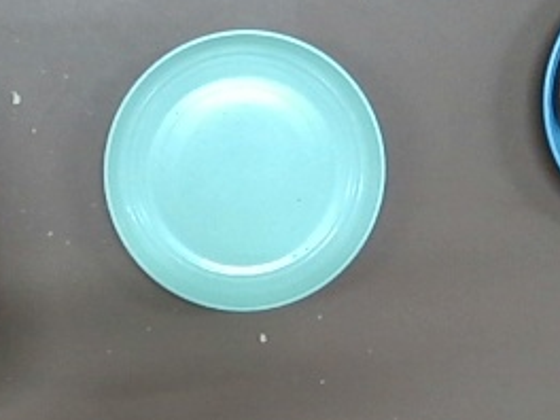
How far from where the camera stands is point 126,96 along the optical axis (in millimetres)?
592

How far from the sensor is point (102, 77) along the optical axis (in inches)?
23.16

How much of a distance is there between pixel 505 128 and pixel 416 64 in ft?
0.27

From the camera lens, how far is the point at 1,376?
60.6 centimetres

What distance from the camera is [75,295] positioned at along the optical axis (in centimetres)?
60.5

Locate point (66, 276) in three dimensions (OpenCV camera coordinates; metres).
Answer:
(-0.160, 0.050, 0.603)

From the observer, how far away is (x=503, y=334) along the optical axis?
2.138 ft

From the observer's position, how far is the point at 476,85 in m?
0.62

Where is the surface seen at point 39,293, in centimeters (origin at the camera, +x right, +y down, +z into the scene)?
(-18.1, 6.3, 60.2)

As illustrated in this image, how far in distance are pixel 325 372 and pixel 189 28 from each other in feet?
0.91

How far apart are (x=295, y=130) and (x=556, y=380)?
0.29 meters

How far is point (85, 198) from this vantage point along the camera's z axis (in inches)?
23.52

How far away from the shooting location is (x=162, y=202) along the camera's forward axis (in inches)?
23.50

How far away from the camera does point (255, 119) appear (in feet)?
1.96

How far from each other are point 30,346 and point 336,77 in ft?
0.99

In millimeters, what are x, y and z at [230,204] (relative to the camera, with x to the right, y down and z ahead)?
(-38, -3, 604)

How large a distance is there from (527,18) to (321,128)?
17.0 cm

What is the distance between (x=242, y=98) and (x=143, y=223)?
0.12 m
